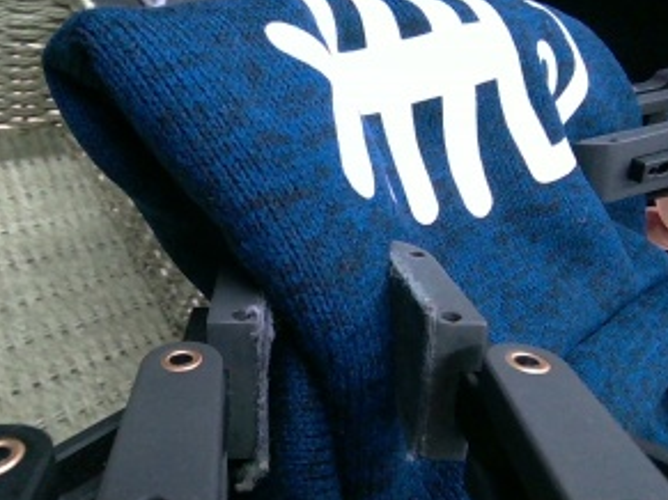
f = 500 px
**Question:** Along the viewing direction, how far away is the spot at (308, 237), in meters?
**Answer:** 0.084

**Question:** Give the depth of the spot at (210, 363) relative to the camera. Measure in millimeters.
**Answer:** 68

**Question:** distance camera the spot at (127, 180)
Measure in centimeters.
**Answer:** 9.1

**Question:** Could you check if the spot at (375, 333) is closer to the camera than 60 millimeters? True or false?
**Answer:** false

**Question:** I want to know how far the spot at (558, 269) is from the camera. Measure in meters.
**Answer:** 0.154

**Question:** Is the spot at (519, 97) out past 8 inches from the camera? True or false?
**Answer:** false

